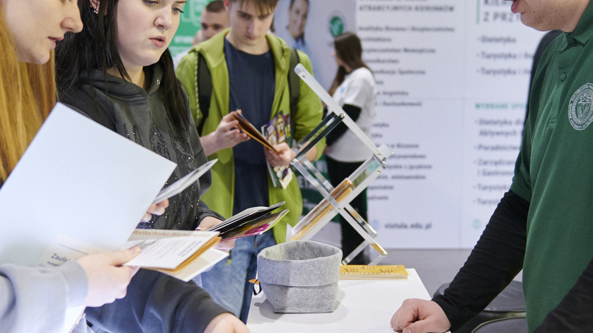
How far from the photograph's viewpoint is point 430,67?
5.19 metres

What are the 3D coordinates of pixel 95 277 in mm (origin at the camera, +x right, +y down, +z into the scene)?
(-238, 132, 777)

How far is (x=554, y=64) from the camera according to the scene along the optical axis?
106cm

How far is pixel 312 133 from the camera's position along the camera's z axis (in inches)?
75.7

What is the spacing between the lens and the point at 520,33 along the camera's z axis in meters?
5.16

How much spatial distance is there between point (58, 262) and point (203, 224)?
0.60 m

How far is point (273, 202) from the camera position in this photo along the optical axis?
2.49 metres

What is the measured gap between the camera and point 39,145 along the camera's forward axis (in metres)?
0.73

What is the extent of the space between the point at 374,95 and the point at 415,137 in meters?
0.95

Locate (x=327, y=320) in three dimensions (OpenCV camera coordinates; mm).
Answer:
(65, 320, 1330)

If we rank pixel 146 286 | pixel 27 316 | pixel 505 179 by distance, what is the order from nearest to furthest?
pixel 27 316, pixel 146 286, pixel 505 179

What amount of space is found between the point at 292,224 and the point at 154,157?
1695 mm

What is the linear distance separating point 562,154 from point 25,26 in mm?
768

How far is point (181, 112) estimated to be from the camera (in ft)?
5.12

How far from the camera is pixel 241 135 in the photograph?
2.24 m

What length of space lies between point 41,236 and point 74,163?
10 cm

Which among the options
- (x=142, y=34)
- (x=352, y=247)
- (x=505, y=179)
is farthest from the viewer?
(x=505, y=179)

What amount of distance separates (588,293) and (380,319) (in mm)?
645

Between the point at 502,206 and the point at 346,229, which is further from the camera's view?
the point at 346,229

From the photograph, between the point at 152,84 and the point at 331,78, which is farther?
the point at 331,78

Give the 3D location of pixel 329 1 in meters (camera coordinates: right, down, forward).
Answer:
(0.24, -1.22, 4.76)

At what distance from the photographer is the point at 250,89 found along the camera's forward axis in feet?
8.58
